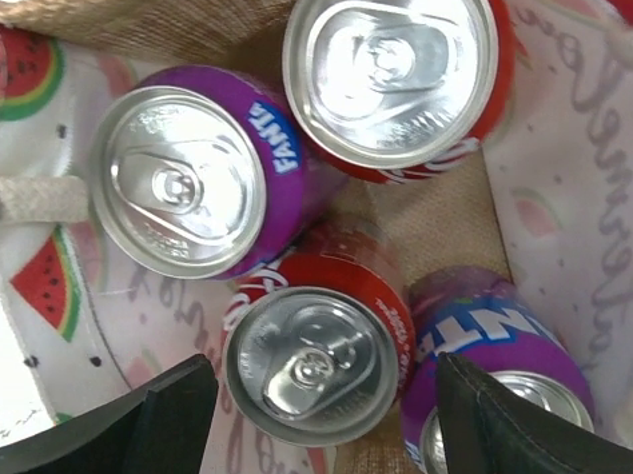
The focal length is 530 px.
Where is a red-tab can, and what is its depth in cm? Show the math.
Position in the image: (319, 335)
Opposite edges: (270, 265), (383, 417)
Size in the image = √((383 - 270)² + (417 - 265)²) = 189 px
Real size ≈ 5.9 cm
Depth = focal length · real size / size in the image = 530 · 5.9 / 189 = 16.5 cm
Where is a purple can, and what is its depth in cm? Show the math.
Position in the image: (208, 178)
Opposite edges: (137, 89), (269, 260)
Size in the image = √((269 - 137)² + (260 - 89)²) = 216 px
Real size ≈ 5.9 cm
Depth = focal length · real size / size in the image = 530 · 5.9 / 216 = 14.5 cm
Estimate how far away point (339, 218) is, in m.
0.230
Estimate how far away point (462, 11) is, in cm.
12.5
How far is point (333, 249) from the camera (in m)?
0.176
